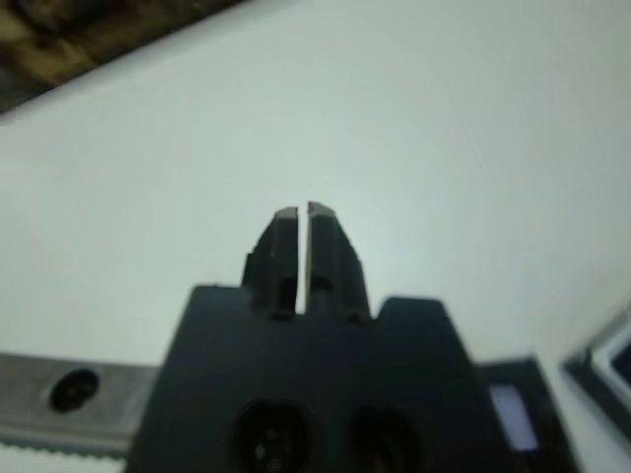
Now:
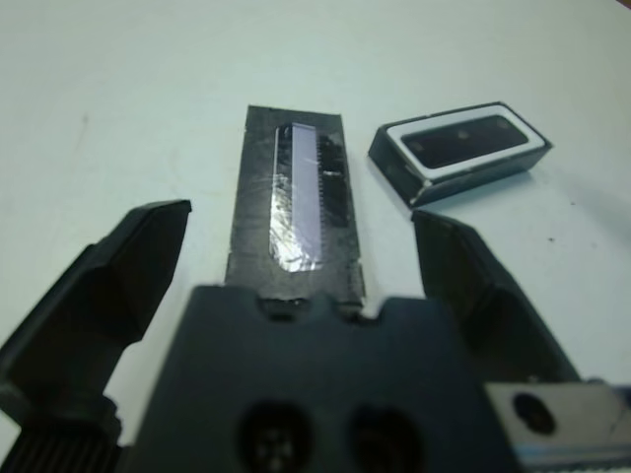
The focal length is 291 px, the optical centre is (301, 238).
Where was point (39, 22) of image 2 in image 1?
[145, 224]
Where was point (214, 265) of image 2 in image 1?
out of view
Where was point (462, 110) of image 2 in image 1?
out of view
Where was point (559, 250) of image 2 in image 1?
out of view
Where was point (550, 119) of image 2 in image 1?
out of view
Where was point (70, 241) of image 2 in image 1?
out of view
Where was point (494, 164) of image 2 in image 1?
out of view
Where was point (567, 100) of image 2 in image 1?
out of view
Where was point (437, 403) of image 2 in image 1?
on the gripper
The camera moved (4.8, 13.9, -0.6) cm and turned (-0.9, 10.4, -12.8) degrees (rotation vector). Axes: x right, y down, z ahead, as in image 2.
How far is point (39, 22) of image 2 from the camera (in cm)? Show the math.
Match in image 1: (145, 224)
Lens distortion: too large to triangulate
Estimated depth ≈ 24.4 cm
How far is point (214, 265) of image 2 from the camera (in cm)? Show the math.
Match in image 1: out of view, so can't triangulate
Estimated depth ≈ 13.7 cm
